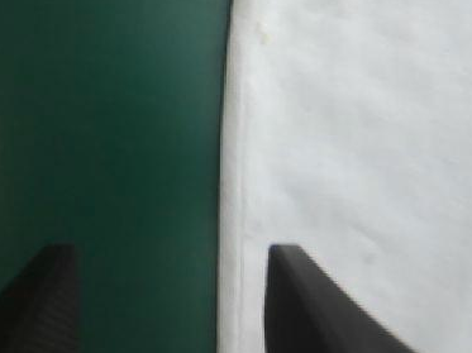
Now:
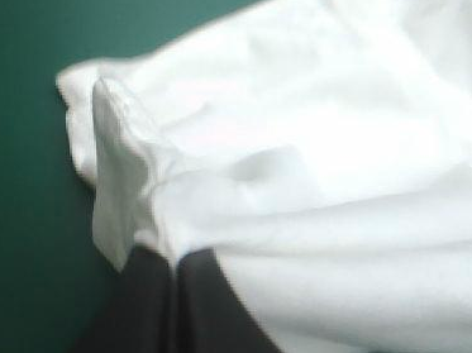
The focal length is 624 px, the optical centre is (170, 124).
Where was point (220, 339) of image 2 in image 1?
on the gripper
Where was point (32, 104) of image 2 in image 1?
out of view
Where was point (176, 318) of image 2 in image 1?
on the gripper
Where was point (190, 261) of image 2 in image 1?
on the gripper
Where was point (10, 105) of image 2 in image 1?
out of view
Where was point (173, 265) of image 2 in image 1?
on the gripper
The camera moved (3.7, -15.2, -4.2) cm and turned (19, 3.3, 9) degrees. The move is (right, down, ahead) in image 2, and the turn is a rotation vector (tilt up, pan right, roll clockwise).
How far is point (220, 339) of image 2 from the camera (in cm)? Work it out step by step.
In image 1: it moves with the camera, so can't triangulate
Depth ≈ 8.3 cm
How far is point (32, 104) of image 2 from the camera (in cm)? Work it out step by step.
In image 1: out of view, so can't triangulate
Depth ≈ 34.1 cm
